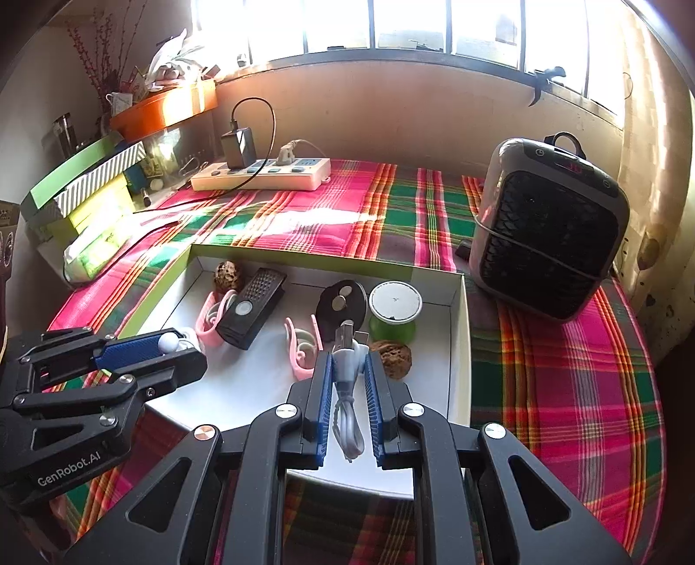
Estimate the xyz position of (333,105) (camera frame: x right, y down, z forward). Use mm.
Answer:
(-23, -368, 435)

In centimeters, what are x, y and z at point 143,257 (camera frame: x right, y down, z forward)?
(-27.0, -4.6, 28.0)

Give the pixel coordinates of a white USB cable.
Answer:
(345,361)

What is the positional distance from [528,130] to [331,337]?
0.50 m

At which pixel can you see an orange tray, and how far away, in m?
(163, 107), 0.332 m

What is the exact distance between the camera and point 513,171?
137mm

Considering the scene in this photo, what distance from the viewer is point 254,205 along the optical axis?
13.30 inches

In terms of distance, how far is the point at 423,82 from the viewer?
1.161 ft

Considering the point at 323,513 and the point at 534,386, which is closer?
the point at 323,513

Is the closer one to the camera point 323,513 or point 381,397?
point 381,397

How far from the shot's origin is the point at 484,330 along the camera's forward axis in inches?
7.36

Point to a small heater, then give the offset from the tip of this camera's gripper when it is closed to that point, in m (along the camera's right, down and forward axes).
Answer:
[547, 230], offset (0.136, -0.078, 0.011)

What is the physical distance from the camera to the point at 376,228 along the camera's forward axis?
28.2 cm

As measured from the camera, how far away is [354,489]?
118 mm

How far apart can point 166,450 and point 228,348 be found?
94mm

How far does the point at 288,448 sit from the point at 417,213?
0.30 meters

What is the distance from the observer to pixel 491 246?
0.579ft

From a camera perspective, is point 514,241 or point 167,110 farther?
point 167,110

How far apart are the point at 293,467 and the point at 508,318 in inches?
7.81

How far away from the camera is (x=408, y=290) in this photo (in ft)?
0.57
